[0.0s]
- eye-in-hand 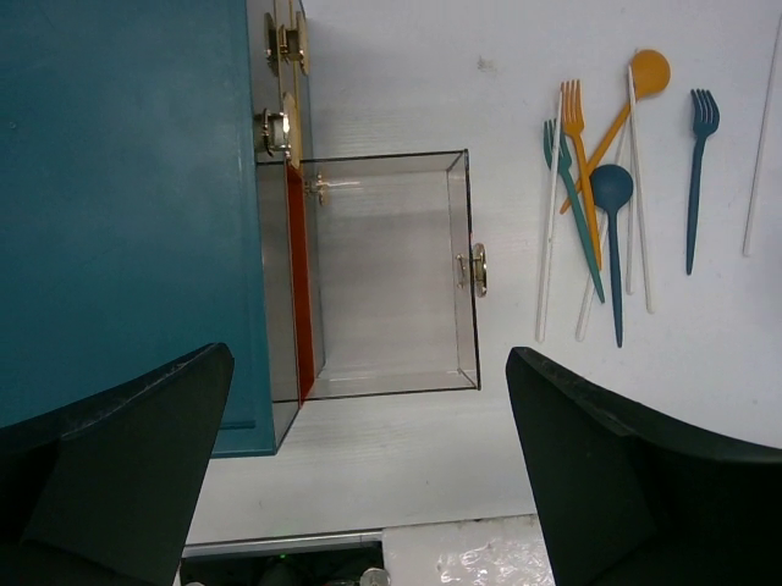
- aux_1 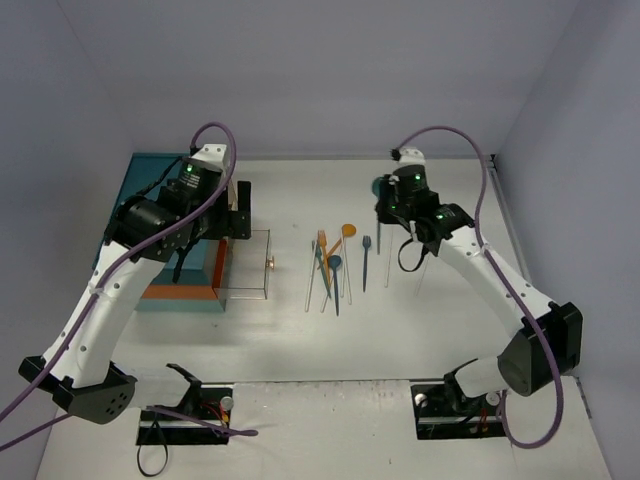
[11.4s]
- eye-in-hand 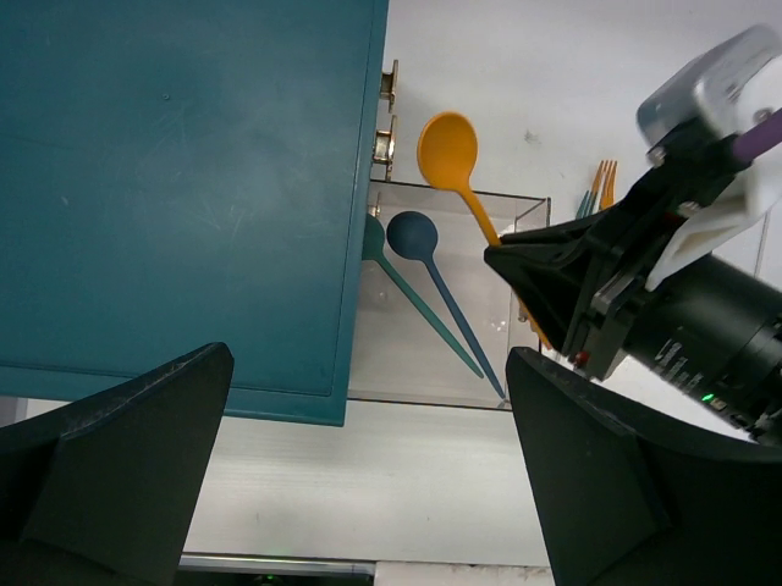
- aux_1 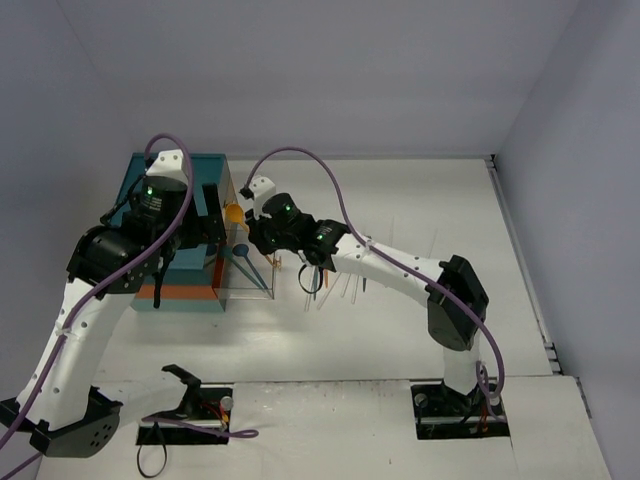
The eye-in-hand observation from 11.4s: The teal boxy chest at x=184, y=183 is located 163 mm from the end effector's fingertips.
